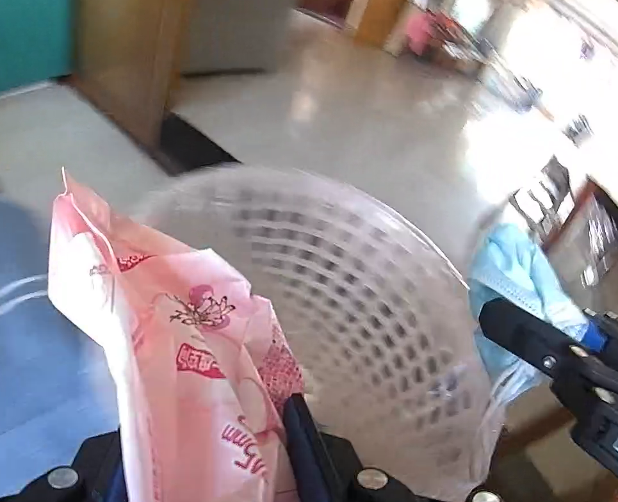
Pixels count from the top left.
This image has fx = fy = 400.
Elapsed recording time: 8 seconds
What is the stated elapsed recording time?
The stated elapsed recording time is 8 seconds.

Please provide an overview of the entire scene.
A pink printed wrapper and a light blue face mask are held by black grippers near a pale, perforated plastic basket. Behind them is an indoor space with a shiny floor, a wooden panel on the left and bright light entering from the upper right. Much of the background is blurred.

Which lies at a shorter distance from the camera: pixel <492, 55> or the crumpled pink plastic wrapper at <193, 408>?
the crumpled pink plastic wrapper at <193, 408>

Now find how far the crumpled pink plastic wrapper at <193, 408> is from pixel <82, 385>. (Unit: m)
0.15 m

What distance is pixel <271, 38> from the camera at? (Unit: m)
1.76 m

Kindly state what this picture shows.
The picture shows black grippers holding a pink printed wrapper and a light blue face mask around a pale plastic basket in a bright indoor space.

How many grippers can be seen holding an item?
Two grippers can be seen holding an item.

